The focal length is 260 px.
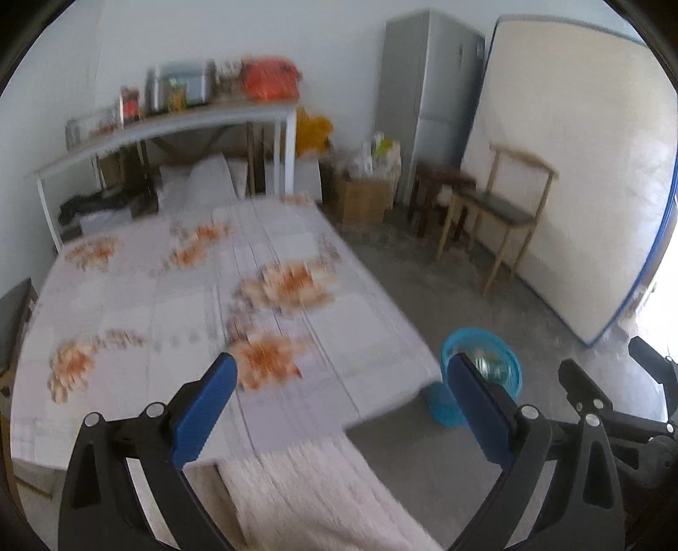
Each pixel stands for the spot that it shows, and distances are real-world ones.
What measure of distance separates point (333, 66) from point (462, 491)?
2464mm

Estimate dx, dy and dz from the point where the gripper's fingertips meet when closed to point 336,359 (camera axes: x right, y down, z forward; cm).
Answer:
(-0.3, 4.0, 12.3)

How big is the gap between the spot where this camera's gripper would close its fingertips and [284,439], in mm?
114

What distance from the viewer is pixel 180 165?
1.314 metres

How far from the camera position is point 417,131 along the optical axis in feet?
4.806

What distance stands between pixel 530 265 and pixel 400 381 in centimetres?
140.5

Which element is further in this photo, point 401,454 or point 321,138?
point 321,138

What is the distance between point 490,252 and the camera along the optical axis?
4.805 feet

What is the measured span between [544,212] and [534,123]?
1.797ft

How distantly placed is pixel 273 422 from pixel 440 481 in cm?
59.7

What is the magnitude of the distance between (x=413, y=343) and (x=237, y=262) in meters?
0.273

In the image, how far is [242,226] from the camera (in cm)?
46.4

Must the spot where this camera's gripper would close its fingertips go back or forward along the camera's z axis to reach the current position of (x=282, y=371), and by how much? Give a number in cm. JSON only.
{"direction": "forward", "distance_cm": 10.5}

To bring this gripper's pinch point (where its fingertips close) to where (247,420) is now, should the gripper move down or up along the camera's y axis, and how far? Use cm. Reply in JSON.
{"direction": "down", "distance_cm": 8.1}

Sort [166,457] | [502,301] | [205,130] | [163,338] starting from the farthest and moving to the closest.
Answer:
1. [205,130]
2. [502,301]
3. [163,338]
4. [166,457]

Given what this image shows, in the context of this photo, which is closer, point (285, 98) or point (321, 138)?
point (285, 98)

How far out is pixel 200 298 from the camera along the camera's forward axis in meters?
0.304

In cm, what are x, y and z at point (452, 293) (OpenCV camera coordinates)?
(52.8, 4.1, 113.2)

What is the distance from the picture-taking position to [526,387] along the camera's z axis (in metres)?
0.732

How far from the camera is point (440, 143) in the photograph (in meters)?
1.553

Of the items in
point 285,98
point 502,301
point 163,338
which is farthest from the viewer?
point 502,301

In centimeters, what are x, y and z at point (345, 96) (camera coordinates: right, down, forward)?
(5.2, -148.8, 168.1)

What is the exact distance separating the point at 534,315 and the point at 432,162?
1080 mm

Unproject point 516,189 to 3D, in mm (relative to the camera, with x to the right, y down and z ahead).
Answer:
(1038, -556, 1197)

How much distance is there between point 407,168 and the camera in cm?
164.7

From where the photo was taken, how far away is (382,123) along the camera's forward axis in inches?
70.66

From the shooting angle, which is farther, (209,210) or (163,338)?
(209,210)
